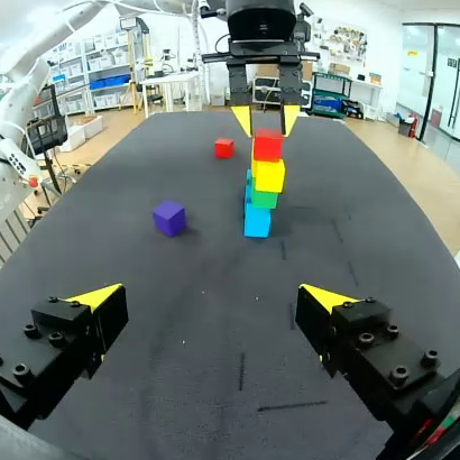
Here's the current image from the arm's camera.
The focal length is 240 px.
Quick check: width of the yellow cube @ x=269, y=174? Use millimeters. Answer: 36 millimeters.
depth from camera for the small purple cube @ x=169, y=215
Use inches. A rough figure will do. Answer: 11 inches.
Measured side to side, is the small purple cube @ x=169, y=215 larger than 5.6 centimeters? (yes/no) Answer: No.
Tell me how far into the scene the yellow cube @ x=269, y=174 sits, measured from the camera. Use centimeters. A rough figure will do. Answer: 26 centimeters.
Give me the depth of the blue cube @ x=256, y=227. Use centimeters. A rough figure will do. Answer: 29 centimeters.
